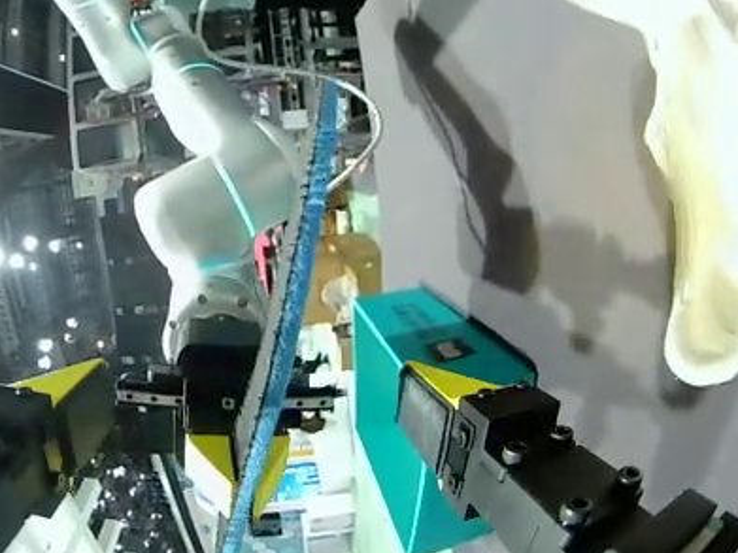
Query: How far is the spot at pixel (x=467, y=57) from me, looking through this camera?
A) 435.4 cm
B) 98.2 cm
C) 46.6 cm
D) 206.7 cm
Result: C
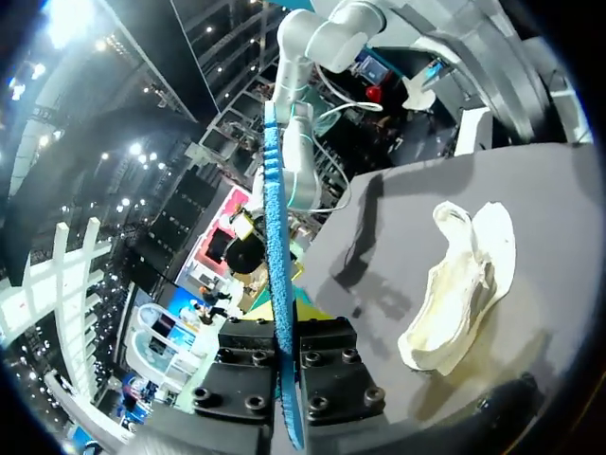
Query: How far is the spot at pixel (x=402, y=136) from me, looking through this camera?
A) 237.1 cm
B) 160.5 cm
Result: A
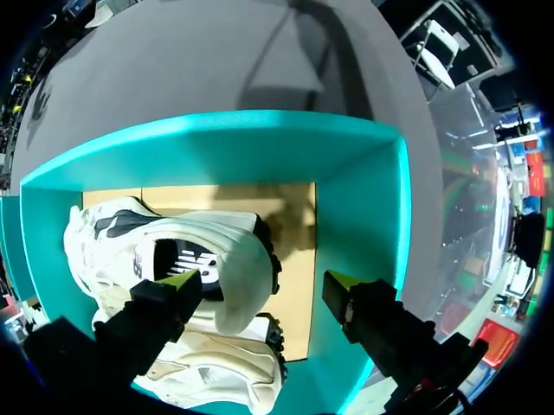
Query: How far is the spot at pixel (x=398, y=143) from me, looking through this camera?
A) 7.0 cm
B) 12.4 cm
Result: A
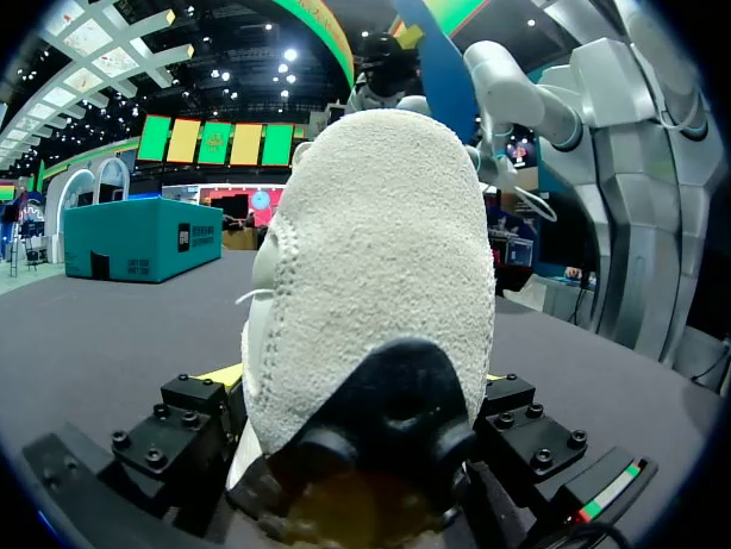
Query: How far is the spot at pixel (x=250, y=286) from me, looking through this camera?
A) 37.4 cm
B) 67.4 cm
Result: A
